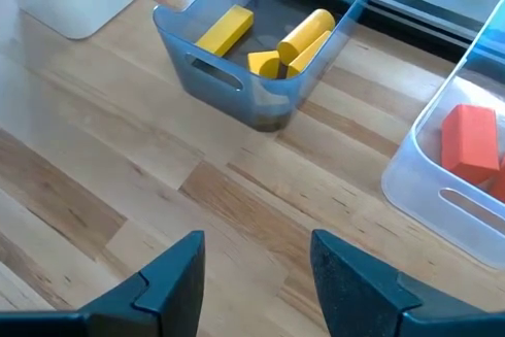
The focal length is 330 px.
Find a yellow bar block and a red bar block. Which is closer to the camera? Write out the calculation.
Yellow bar block: pixel (263, 60), depth: about 31.1 cm
Red bar block: pixel (469, 139), depth: about 26.9 cm
Compare the depths: 26.9 < 31.1
Closer to the camera: red bar block
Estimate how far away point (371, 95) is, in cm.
33.3
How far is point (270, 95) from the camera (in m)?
0.261
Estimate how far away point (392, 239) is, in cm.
27.4
